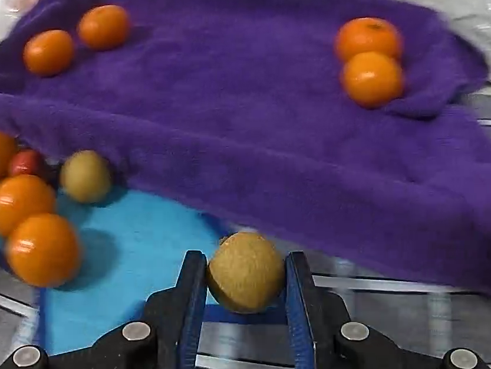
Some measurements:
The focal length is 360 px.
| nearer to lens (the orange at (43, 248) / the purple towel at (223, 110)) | orange |
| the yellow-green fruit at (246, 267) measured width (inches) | 1 |
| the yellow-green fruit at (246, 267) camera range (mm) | 107 |
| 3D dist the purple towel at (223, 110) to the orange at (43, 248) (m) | 0.13 |
